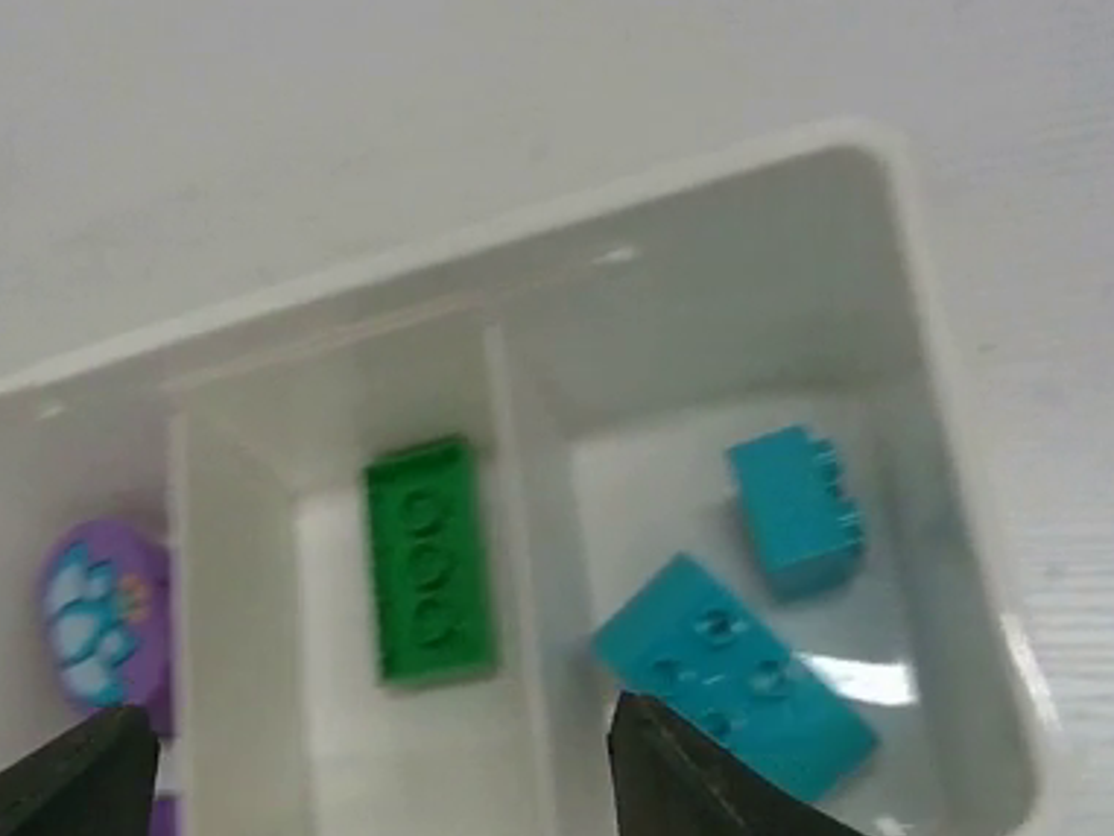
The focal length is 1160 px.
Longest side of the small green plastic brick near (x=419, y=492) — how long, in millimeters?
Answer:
67 millimetres.
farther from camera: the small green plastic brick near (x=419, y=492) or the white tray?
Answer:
The small green plastic brick.
